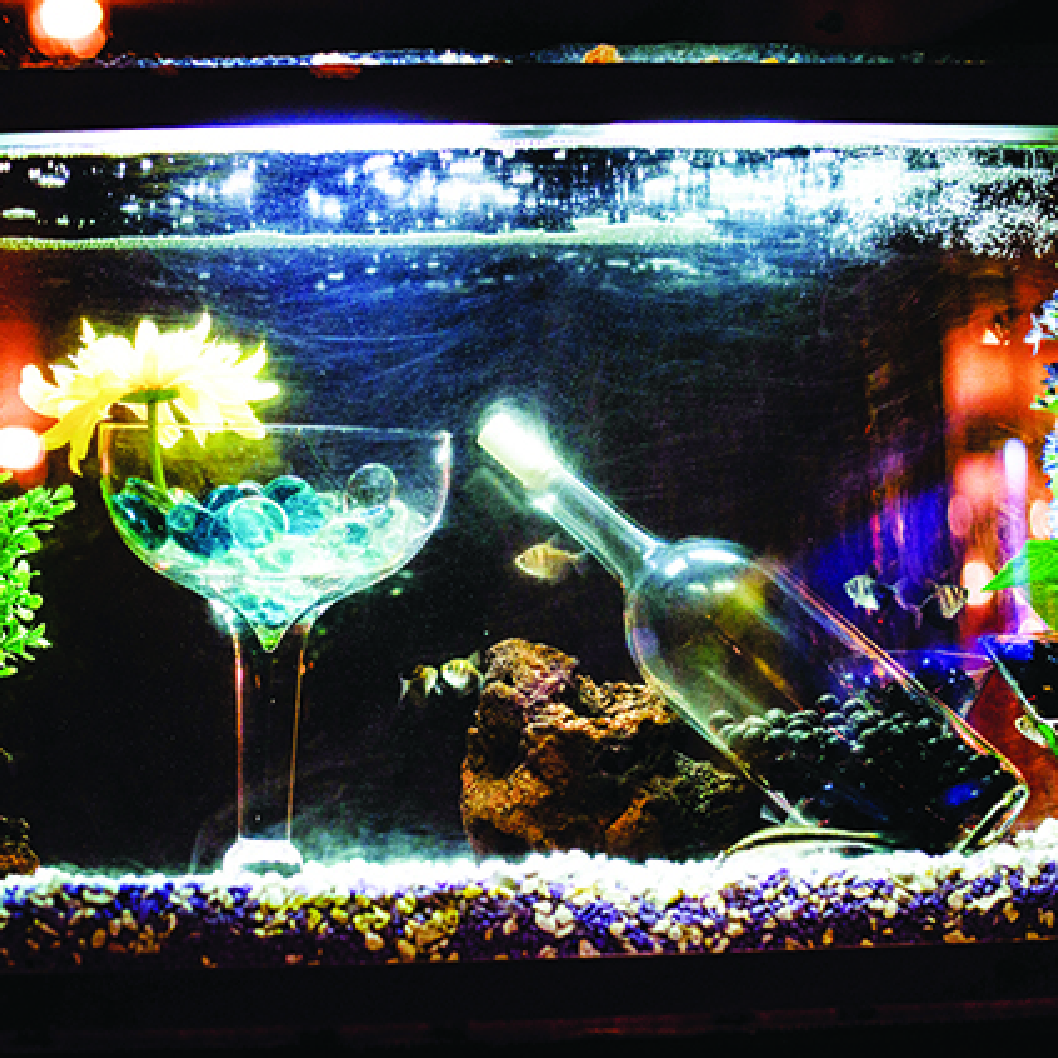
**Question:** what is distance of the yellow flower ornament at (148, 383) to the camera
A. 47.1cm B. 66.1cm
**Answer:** B. 66.1cm

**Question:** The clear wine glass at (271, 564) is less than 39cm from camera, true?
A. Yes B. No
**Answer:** B. No

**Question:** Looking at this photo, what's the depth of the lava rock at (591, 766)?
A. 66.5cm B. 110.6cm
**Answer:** A. 66.5cm

